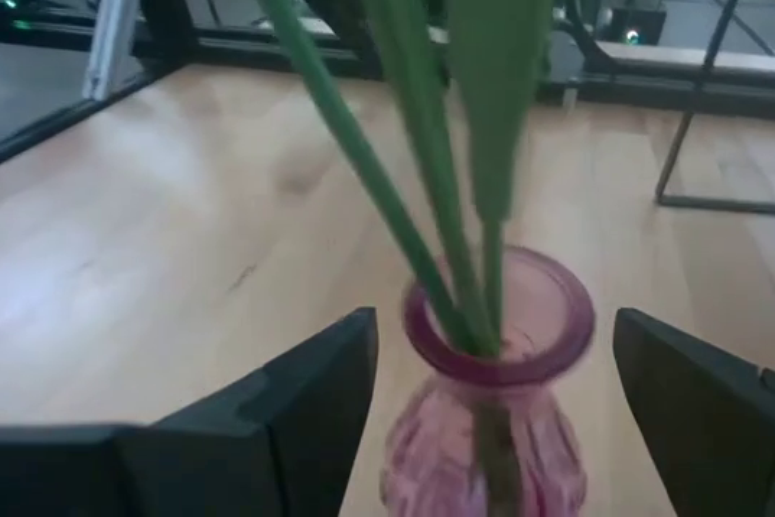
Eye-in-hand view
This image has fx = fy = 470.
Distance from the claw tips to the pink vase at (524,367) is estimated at 2.1cm.
